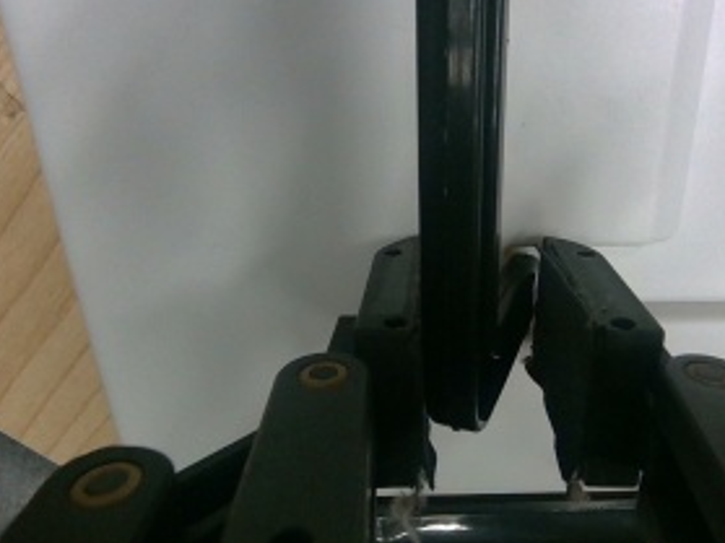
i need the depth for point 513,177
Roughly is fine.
about 0.10m
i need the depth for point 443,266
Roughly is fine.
about 0.07m
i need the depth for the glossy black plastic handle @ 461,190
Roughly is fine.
about 0.07m
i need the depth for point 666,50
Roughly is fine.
about 0.09m
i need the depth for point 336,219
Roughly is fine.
about 0.11m
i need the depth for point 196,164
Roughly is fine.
about 0.11m
